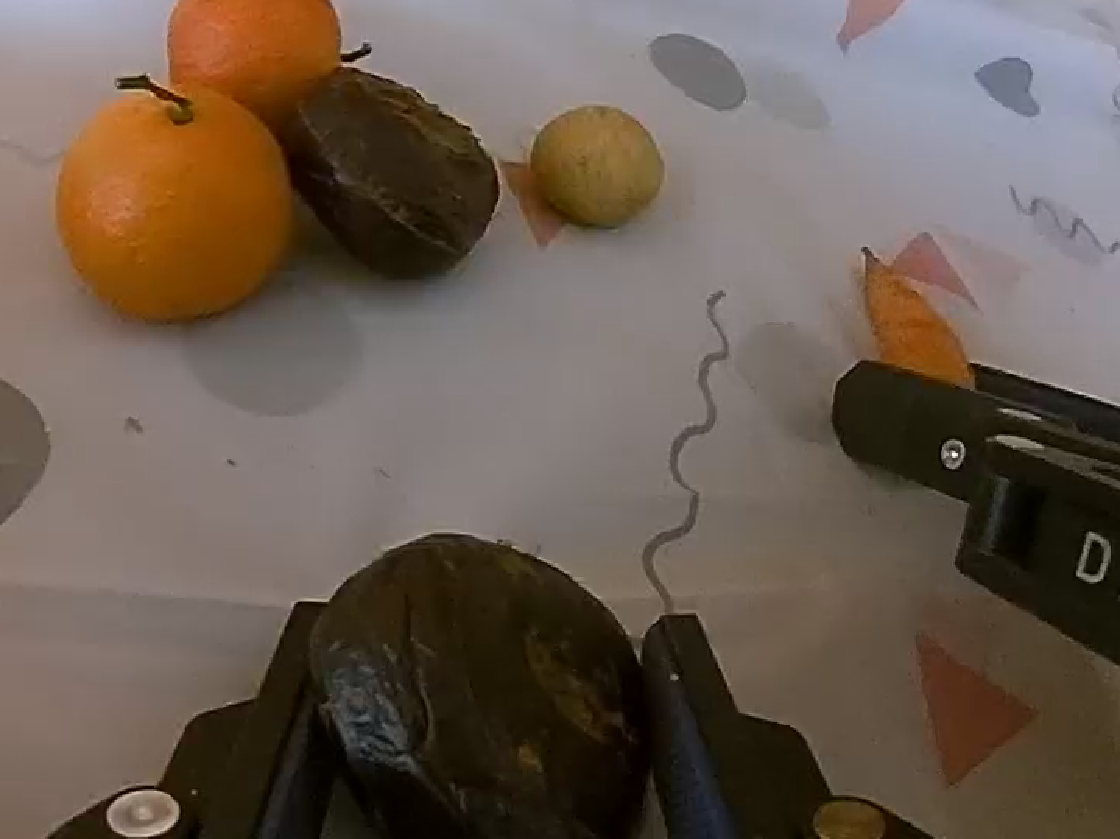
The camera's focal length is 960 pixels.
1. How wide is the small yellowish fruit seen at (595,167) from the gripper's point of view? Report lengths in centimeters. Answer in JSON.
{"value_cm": 2.6}
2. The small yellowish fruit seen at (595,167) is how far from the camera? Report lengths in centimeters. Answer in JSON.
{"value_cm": 18.9}
